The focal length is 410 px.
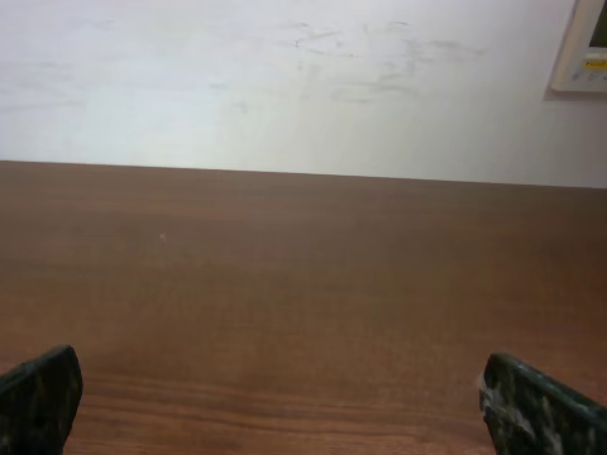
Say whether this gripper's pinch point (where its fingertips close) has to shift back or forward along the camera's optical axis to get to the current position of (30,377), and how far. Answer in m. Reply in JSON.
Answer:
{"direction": "back", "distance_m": 0.020}

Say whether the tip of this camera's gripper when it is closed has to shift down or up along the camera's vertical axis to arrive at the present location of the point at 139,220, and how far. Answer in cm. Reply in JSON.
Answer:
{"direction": "up", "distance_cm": 4.3}

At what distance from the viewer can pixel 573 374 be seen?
318mm

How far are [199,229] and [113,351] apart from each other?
0.19m

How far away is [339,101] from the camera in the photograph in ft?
1.88

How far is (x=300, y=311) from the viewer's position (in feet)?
1.19

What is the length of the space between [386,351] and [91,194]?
0.43 metres

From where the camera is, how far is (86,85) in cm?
56.2

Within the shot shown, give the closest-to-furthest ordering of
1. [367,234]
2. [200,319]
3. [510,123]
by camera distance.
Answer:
[200,319] → [367,234] → [510,123]

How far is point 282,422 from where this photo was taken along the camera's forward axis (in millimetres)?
268

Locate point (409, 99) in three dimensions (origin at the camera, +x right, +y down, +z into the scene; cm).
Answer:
(14.5, -17.7, 57.0)

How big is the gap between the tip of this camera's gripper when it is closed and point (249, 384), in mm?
215

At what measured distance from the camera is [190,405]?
275 millimetres

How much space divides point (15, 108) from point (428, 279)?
613 mm

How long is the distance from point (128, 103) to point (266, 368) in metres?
0.45

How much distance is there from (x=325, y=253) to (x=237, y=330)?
5.68 inches

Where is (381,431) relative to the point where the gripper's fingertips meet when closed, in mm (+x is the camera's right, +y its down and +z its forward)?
(55, 97, 172)

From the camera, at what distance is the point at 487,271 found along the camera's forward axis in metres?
0.43

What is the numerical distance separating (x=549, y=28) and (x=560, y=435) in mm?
596

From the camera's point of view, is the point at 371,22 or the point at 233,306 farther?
the point at 371,22

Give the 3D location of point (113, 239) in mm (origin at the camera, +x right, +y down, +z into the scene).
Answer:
(-211, 13, 445)

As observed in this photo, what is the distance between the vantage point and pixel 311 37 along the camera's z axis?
533mm

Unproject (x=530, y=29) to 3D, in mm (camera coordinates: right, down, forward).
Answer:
(285, -250, 525)

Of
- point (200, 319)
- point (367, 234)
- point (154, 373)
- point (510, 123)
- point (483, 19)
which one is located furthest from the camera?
point (510, 123)

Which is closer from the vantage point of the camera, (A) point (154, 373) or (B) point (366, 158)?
(A) point (154, 373)

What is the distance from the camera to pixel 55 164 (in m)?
0.61

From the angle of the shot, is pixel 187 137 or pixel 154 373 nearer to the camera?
pixel 154 373
